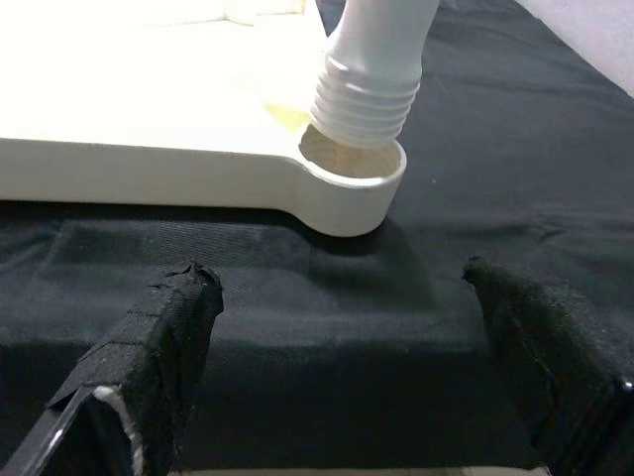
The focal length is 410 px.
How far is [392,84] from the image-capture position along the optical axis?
166 millimetres

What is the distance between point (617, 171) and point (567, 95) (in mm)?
139

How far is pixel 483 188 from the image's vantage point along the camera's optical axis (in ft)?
0.879

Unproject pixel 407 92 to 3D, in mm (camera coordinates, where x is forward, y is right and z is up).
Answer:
(172, 38, 62)

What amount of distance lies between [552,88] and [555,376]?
0.444 metres

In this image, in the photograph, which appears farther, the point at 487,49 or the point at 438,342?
the point at 487,49

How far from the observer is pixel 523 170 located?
294 millimetres

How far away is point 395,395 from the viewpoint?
0.611 ft

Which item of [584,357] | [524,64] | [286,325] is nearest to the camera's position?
[584,357]

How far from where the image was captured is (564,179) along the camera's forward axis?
29.1 centimetres

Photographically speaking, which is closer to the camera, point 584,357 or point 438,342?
point 584,357

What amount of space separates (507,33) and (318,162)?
47.8 cm

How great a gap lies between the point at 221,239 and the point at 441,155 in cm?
17.2

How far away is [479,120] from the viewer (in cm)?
34.3

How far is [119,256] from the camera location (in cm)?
19.3

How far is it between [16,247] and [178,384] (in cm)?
16.4

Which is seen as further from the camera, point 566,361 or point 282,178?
point 282,178

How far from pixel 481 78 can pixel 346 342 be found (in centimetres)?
34.9

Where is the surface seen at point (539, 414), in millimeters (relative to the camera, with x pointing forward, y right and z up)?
(73, 41, -32)

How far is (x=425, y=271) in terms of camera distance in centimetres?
20.9

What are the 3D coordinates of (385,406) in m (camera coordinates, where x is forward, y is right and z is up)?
(0.190, 0.032, -0.080)

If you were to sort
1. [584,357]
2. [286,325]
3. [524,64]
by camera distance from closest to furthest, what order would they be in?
[584,357], [286,325], [524,64]

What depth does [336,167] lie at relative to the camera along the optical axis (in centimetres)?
20.9
